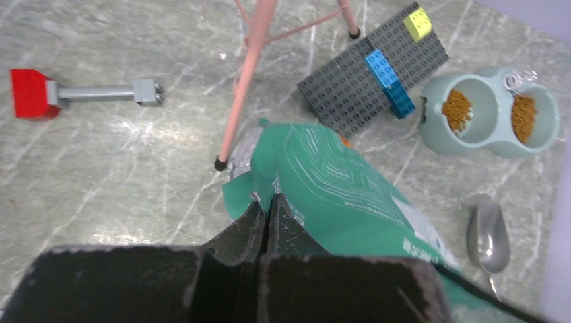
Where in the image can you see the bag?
(337, 182)

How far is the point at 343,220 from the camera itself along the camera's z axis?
188 mm

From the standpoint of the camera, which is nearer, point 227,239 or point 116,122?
point 227,239

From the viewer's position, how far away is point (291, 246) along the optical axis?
0.262ft

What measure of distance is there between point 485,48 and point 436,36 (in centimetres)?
14.4

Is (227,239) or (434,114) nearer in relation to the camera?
(227,239)

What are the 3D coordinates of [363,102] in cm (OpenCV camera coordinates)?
(13.9, -10.7, 50.9)

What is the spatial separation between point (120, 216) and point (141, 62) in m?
0.24

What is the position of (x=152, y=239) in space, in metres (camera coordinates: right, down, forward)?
(-0.203, 0.117, 0.444)

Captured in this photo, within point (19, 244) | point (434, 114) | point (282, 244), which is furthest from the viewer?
point (434, 114)

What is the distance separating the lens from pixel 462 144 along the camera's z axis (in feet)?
1.72

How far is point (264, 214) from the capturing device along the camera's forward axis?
0.11 metres

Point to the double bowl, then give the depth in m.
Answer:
[470, 145], 0.529 m

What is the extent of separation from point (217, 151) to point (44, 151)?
0.24m

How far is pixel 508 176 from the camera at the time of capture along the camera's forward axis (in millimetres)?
618

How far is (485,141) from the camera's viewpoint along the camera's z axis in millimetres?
537

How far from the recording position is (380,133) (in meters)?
0.54

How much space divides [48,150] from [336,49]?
18.90 inches

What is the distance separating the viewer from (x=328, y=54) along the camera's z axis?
1.691 feet
